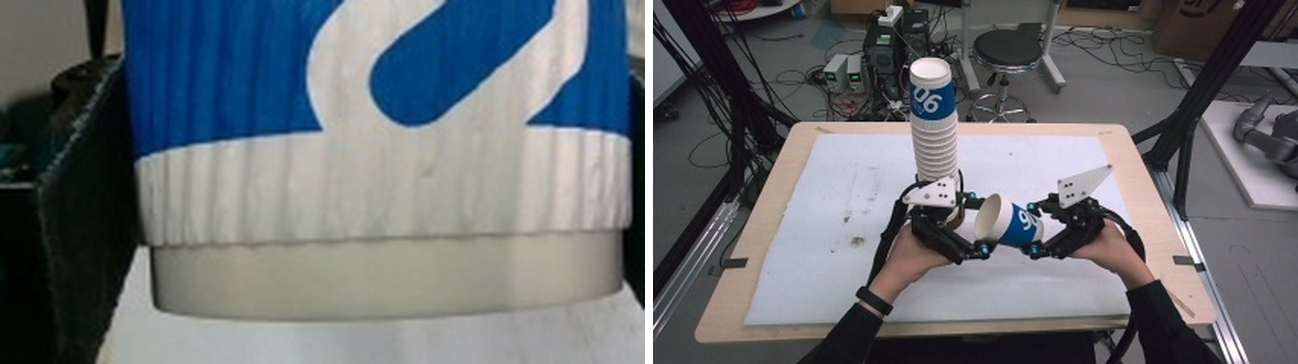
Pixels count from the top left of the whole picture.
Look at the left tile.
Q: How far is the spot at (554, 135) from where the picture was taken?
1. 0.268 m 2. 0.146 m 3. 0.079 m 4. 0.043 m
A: 3
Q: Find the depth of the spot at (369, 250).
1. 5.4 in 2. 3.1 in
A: 2
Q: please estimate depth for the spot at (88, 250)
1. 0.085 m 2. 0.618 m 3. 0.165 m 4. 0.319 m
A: 1
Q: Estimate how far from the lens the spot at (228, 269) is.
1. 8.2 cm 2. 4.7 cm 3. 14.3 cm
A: 1
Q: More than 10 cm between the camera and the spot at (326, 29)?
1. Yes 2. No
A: 2
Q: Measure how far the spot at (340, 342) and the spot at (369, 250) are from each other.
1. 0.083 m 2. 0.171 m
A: 2
